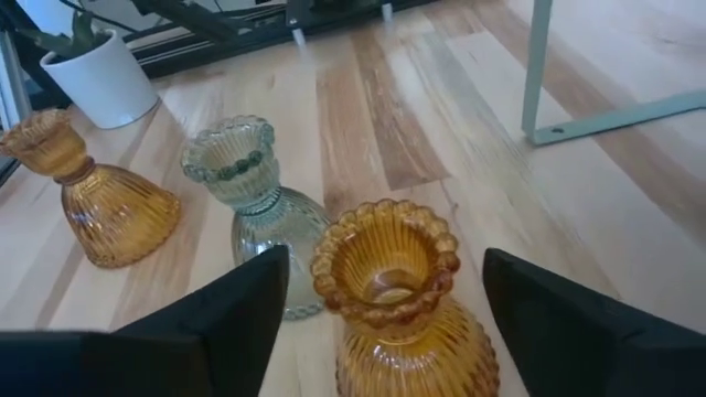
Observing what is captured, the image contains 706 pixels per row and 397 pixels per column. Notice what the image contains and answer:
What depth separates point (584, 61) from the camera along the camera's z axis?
0.898ft

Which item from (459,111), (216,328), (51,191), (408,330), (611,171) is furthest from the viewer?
(51,191)

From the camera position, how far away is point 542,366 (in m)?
0.077

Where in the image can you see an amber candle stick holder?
(399, 298)

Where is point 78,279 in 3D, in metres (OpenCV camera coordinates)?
(-0.181, 0.052, 0.235)

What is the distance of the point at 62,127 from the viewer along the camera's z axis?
19.5cm

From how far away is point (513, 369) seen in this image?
0.477 feet

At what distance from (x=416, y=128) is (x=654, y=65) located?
0.173 m

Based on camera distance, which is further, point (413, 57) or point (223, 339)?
point (413, 57)

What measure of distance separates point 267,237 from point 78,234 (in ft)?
0.492

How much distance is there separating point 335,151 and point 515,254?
5.62 inches

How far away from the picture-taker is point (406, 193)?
0.223 m

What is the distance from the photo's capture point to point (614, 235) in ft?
0.571

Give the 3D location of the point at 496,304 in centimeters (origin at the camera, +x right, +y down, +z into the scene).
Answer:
(3.8, 2.8, 9.5)

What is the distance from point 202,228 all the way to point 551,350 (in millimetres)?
221

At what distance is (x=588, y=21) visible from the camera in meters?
0.311

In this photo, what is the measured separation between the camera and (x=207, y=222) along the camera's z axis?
245 millimetres

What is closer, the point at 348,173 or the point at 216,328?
the point at 216,328

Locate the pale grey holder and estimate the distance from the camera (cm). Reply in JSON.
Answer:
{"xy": [256, 204], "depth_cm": 15.3}
